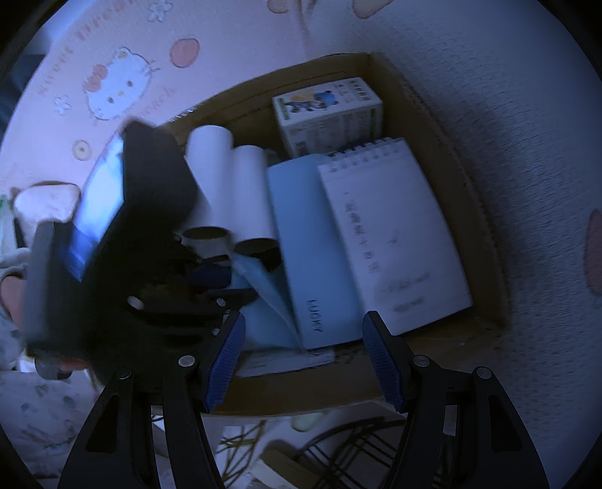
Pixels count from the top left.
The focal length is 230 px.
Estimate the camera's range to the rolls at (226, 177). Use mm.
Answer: 170 mm
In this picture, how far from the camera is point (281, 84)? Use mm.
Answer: 164 mm
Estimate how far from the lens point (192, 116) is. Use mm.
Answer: 169 mm
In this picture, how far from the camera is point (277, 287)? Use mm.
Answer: 182 mm
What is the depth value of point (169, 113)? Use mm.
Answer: 377 mm
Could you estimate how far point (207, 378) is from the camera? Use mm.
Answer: 65 mm
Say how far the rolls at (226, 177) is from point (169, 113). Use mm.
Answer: 389 mm
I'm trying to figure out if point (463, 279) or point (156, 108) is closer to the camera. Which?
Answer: Point (463, 279)
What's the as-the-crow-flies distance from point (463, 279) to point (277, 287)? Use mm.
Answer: 145 mm
